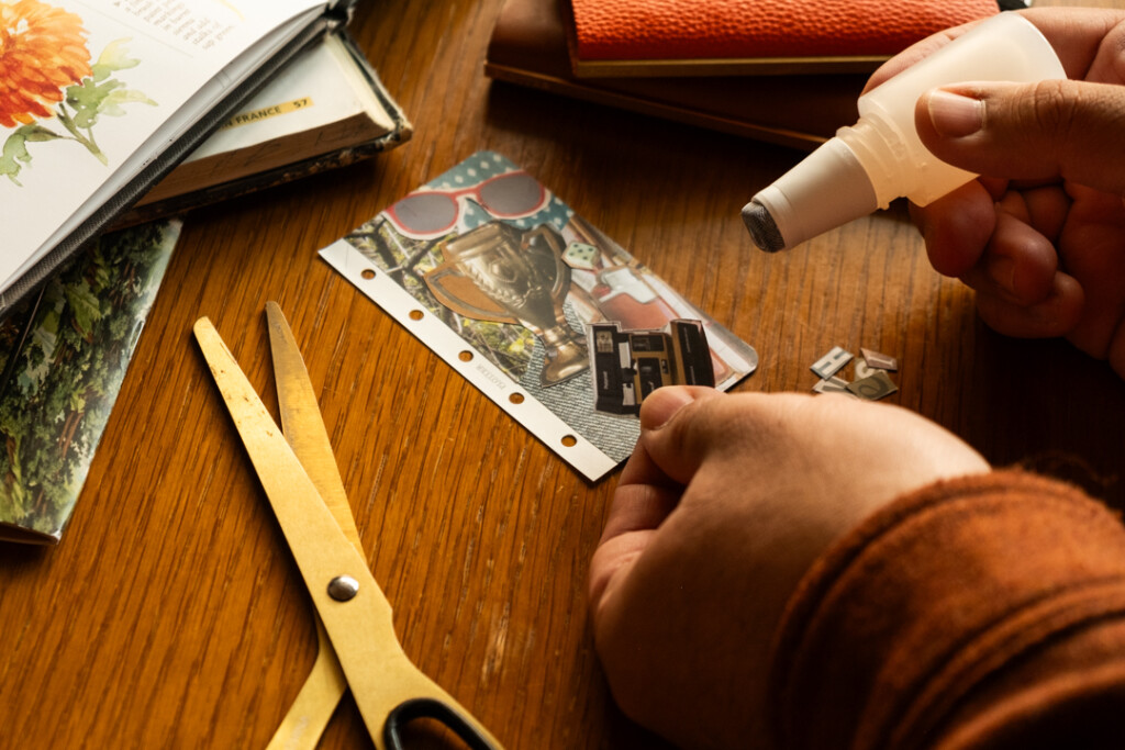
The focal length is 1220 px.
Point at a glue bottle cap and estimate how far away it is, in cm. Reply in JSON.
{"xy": [811, 198], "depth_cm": 35.3}
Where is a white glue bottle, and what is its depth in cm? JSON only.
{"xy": [893, 138], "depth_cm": 36.1}
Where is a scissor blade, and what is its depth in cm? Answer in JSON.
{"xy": [291, 491], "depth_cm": 35.6}
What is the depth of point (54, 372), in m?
0.37
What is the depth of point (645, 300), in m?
0.41
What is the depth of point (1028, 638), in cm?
23.7
